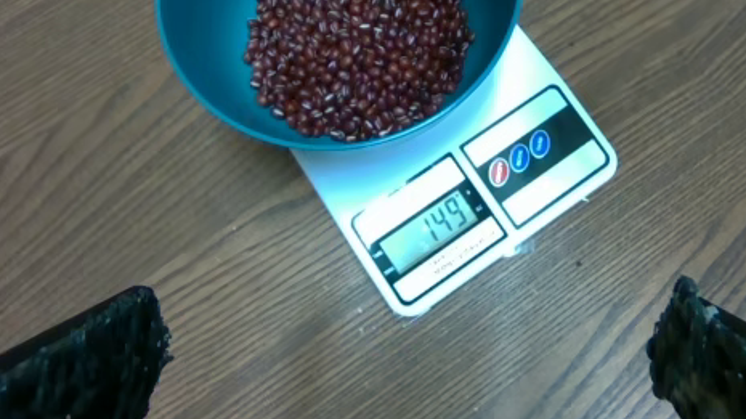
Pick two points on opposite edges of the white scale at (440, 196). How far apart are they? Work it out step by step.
True size ~ 15.2 cm
Opposite edges: (347, 239), (570, 93)
Apparent size = sqrt((570 - 347)**2 + (239 - 93)**2) = 267 px
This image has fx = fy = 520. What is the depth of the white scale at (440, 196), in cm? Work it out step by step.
Depth = focal length * true size / apparent size = 520 * 15.2 / 267 = 29.6 cm
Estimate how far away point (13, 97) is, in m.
0.337
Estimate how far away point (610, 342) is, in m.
0.283
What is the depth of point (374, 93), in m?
0.268
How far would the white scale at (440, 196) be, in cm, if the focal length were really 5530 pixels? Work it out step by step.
Depth = focal length * true size / apparent size = 5530 * 15.2 / 267 = 314.8 cm
